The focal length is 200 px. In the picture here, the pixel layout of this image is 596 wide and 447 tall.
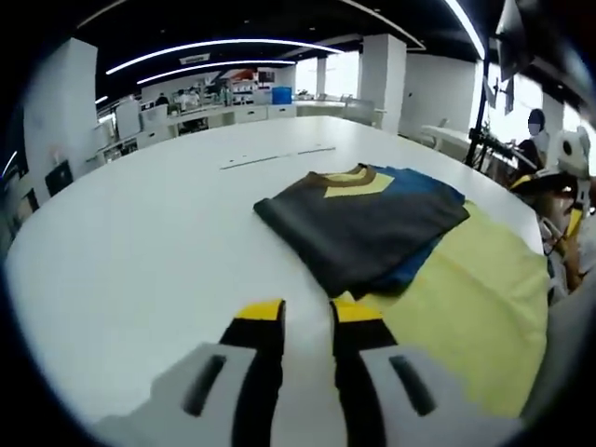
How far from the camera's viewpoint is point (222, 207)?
251 mm

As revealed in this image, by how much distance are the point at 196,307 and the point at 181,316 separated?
1.6 cm

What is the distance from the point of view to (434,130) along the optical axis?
1.695 metres

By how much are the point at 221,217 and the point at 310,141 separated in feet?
1.312

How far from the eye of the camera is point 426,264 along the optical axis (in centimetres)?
17.2

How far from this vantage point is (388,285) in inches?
5.90

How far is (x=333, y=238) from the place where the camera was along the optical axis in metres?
0.195

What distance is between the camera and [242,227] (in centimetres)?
21.7

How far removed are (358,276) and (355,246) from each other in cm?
3.8

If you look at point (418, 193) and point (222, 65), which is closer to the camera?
point (418, 193)

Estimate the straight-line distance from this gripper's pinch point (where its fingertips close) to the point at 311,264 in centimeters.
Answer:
4.8

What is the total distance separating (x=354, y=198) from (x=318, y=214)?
64 mm

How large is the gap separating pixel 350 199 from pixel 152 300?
0.852ft

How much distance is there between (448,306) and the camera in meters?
0.129

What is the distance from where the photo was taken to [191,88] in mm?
4013

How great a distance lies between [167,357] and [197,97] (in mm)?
6057

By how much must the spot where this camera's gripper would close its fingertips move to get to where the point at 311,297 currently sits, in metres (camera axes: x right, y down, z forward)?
(0.007, 0.011, 0.024)

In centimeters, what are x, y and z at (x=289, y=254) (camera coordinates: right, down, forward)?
(-1.6, 3.3, 18.7)

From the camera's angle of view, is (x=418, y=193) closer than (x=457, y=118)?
Yes

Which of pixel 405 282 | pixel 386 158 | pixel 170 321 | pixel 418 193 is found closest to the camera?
pixel 170 321

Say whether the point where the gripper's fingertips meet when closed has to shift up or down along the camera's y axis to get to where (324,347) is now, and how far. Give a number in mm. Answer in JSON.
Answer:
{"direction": "down", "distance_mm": 37}

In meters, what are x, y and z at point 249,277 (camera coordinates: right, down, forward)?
(-0.049, 0.050, 0.161)

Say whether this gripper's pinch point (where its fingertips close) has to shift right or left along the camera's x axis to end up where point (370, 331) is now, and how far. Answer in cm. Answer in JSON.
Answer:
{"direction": "right", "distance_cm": 3.1}

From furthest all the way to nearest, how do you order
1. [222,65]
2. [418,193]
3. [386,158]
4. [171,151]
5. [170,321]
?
[222,65], [171,151], [386,158], [418,193], [170,321]

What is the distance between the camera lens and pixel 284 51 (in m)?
4.759

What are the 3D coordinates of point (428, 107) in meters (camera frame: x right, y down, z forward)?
(2.905, -2.654, 3.416)

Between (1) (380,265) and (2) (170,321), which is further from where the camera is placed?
(1) (380,265)
